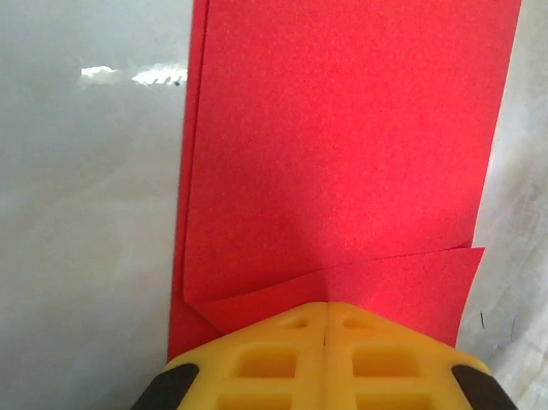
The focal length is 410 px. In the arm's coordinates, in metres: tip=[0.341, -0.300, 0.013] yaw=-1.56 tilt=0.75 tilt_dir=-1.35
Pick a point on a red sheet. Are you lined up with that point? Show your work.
Red sheet: at (352, 46)
Going straight down, the gripper lands at: (321, 318)
Offset right in the picture ~ 0.008 m
Offset up in the picture ~ 0.061 m
Picture right, in the arm's axes = (cos(yaw), sin(yaw)) = (cos(-1.56), sin(-1.56)) = (0.011, -1.000)
Picture up, in the arm's axes = (-sin(yaw), cos(yaw)) = (1.000, 0.011)
Move = offset right * picture right + offset up * picture up = 0.008 * (0.011, -1.000) + 0.061 * (1.000, 0.011) = (0.061, -0.007) m
New position = tip + move = (0.341, -0.300) + (0.061, -0.007) = (0.402, -0.307) m
Length of the move = sqrt(0.061**2 + (-0.007)**2) = 0.061 m
Lined up (within 0.02 m)? 0.061 >= 0.02, so no
